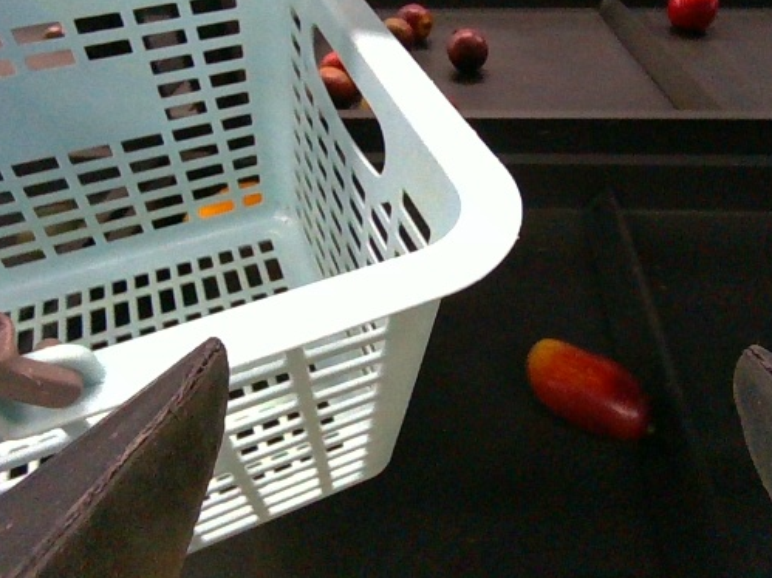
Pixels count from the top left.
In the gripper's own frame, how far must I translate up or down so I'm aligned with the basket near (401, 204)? down 4.2 centimetres
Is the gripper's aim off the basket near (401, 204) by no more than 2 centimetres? nope
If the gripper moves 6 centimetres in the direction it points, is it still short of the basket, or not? yep
